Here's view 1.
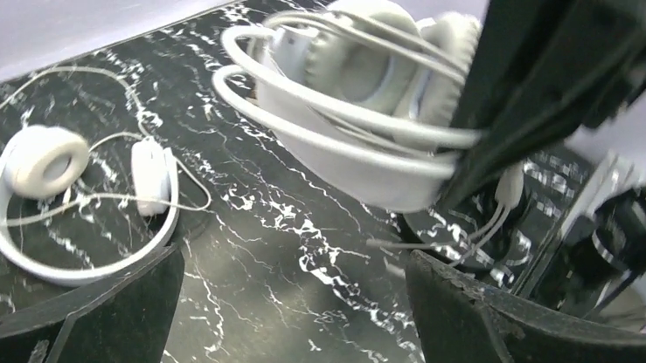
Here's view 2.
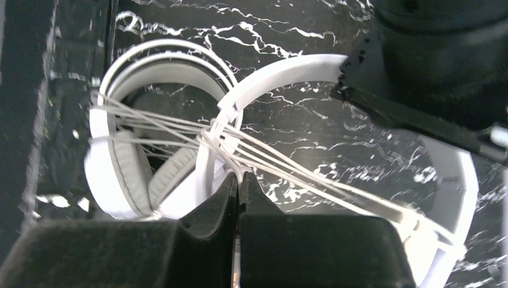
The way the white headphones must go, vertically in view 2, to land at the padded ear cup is down.
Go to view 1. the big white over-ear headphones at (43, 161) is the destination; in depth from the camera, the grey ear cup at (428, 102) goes farther
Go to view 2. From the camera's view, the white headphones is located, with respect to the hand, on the right.
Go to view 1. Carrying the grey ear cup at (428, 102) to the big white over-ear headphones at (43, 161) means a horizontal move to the left in the frame.
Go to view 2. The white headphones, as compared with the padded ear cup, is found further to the right in the image.
